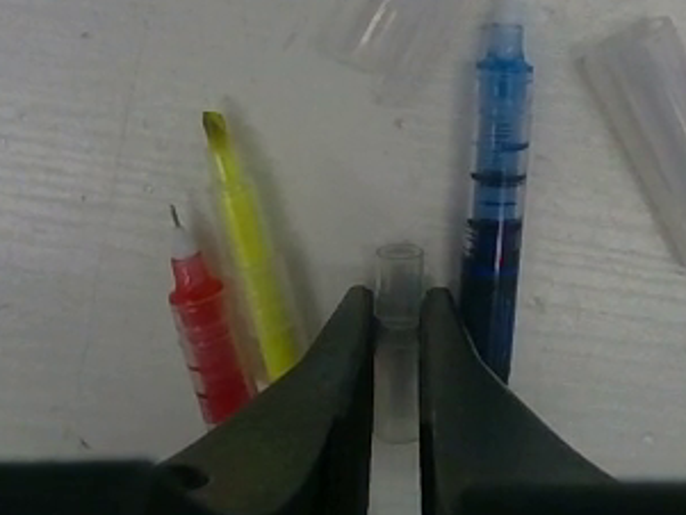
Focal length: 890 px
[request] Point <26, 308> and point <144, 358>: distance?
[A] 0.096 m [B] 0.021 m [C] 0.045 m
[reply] B
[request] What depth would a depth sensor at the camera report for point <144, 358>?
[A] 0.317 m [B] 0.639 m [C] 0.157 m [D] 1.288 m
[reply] C
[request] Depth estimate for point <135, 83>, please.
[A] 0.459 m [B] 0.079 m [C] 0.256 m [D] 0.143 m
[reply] D
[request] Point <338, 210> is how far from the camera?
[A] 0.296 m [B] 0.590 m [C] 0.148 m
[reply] C
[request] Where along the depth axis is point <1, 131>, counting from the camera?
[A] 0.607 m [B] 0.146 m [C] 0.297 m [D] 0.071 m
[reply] B
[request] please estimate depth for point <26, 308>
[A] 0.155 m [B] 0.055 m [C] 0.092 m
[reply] A
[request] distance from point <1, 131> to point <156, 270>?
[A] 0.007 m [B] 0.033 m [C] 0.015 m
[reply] B
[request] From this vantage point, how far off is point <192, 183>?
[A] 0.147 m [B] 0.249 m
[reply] A
